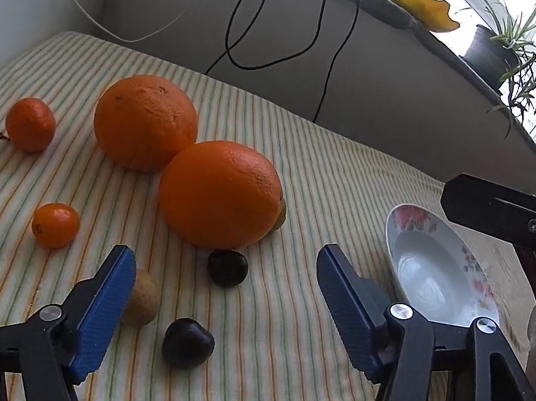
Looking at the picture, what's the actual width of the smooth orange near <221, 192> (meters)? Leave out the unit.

0.069

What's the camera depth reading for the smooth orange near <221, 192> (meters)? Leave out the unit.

0.162

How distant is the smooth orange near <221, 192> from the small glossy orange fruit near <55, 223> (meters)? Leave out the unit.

0.088

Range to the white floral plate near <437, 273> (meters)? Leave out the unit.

0.260

